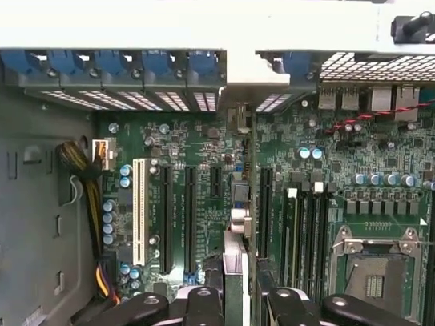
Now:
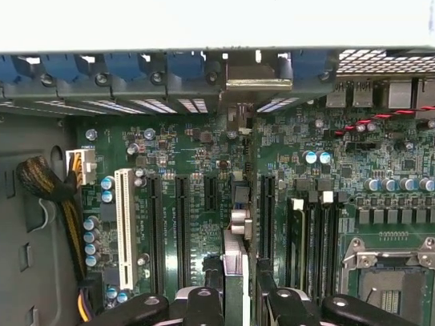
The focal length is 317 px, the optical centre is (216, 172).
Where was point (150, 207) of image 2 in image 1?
[162, 193]
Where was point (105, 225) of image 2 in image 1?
[121, 208]
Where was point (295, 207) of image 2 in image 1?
[289, 195]
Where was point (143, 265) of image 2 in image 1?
[154, 244]
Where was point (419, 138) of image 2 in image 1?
[400, 139]
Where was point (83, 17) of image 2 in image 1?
[137, 25]
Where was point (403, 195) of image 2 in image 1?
[386, 190]
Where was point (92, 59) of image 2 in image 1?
[130, 58]
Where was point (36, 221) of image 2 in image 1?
[66, 197]
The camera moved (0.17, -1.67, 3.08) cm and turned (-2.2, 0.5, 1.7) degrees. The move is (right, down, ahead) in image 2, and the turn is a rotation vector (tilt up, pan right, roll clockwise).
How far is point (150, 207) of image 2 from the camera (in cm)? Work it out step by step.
Same point in image 1: (162, 193)
Lens distortion: small
Without the rotation = (162, 193) rotated by (2.2, -0.5, -1.7) degrees = (160, 182)
Disparity in y = 182 − 207 = -25 px
Pixels from centre = 182 − 172 = 10 px
Depth = (focal length × move down − pixels from centre × move ahead) / disparity = (317 × (-1.67) − 10 × 3.08) / (-25) = (-529.39 − 30.8) / (-25) = -560.19 / (-25) = 22.4 cm
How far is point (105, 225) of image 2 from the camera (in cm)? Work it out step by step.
Same point in image 1: (121, 208)
Lens distortion: small
Without the rotation = (121, 208) rotated by (2.2, -0.5, -1.7) degrees = (119, 199)
Disparity in y = 199 − 225 = -26 px
Pixels from centre = 199 − 172 = 27 px
Depth = (focal length × move down − pixels from centre × move ahead) / disparity = (317 × (-1.67) − 27 × 3.08) / (-26) = (-529.39 − 83.16) / (-26) = -612.55 / (-26) = 23.6 cm
